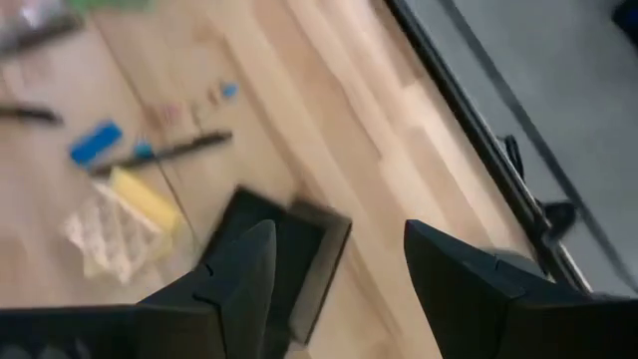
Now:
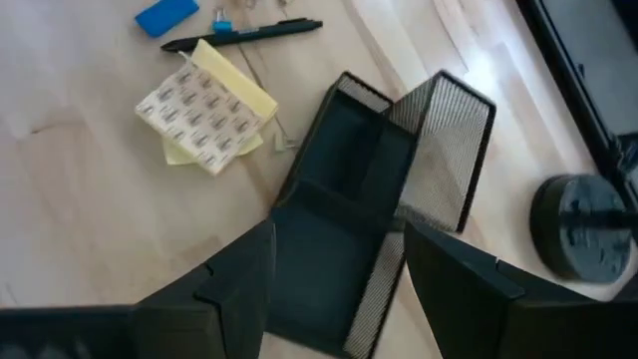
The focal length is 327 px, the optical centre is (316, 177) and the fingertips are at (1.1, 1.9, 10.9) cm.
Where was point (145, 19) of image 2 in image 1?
[75, 152]
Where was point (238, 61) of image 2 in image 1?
[154, 177]
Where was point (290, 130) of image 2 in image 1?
[201, 234]
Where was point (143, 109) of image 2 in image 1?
[65, 228]
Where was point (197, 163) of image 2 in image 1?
[109, 273]
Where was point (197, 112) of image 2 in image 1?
[111, 229]
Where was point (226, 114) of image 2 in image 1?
[135, 229]
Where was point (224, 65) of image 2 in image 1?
[135, 186]
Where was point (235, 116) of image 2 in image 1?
[143, 230]
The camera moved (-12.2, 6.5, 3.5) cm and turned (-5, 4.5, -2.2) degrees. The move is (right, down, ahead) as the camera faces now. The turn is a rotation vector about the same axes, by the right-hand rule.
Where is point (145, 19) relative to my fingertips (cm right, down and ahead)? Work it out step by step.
Match in image 1: (75, 152)
Lens distortion: small
Without the rotation = (75, 152) rotated by (5, -4.5, 2.2) degrees = (31, 110)
Disparity in x = 31 − 145 = -114 px
Pixels from centre = 31 − 316 = -285 px
Depth = (focal length × move right − pixels from centre × move ahead) / disparity = (327 × (-12.2) − (-285) × 3.5) / (-114) = (-3989.4 − (-997.5)) / (-114) = -2991.9 / (-114) = 26.2 cm
Right of the camera ≈ -14.0 cm
Down from the camera ≈ -12.9 cm
Offset = (right, down, depth) − fingertips = (-14.0, -12.9, 26.2) − (1.1, 1.9, 10.9) = (-15.1, -14.8, 15.3) cm
Would the fingertips close on that exact spot? no
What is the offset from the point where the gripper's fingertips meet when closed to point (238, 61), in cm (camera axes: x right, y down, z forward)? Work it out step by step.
Match in image 1: (154, 177)
Lens distortion: small
Without the rotation = (154, 177) rotated by (5, -4.5, 2.2) degrees = (120, 141)
Disparity in x = 120 − 238 = -118 px
Pixels from centre = 120 − 316 = -196 px
Depth = (focal length × move right − pixels from centre × move ahead) / disparity = (327 × (-12.2) − (-196) × 3.5) / (-118) = (-3989.4 − (-686)) / (-118) = -3303.4 / (-118) = 28.0 cm
Right of the camera ≈ -6.7 cm
Down from the camera ≈ -10.1 cm
Offset = (right, down, depth) − fingertips = (-6.7, -10.1, 28.0) − (1.1, 1.9, 10.9) = (-7.8, -12.0, 17.1) cm
Would the fingertips close on that exact spot? no
